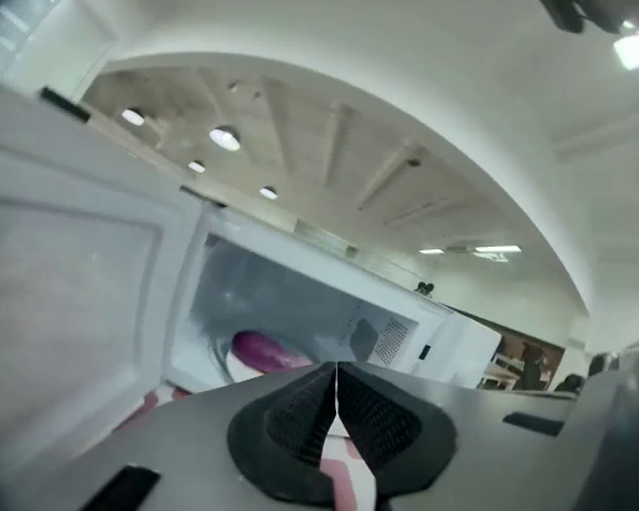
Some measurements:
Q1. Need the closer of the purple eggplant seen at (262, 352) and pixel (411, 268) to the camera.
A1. The purple eggplant seen at (262, 352)

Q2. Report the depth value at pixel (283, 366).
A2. 9.4 inches

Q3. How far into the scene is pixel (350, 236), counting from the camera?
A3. 221.0 inches

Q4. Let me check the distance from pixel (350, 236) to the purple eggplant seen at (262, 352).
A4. 217.2 inches

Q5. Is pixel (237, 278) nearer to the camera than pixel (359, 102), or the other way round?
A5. Pixel (237, 278)

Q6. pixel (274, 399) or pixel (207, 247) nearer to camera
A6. Pixel (274, 399)

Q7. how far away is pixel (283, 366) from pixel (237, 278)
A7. 9.9 inches

